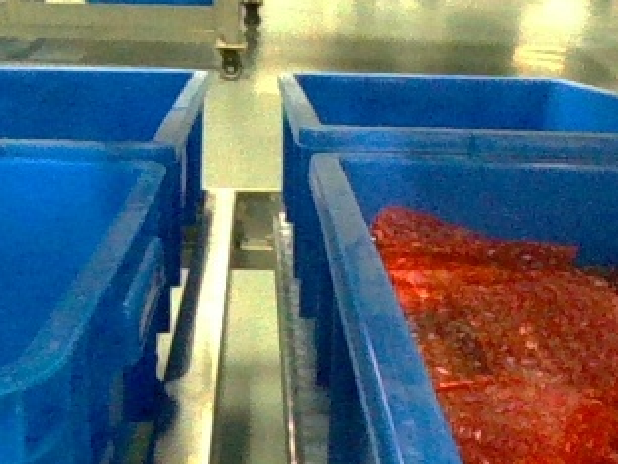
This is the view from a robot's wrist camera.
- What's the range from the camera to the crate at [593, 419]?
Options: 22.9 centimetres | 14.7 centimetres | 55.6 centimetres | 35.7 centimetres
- 35.7 centimetres
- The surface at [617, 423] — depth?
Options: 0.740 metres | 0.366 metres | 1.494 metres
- 0.366 metres
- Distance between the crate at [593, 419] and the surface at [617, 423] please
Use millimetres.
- 17 millimetres
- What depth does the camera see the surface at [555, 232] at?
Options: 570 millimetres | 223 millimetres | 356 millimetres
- 570 millimetres
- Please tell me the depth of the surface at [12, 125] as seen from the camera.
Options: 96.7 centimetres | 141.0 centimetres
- 96.7 centimetres
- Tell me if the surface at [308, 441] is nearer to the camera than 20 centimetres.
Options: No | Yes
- No
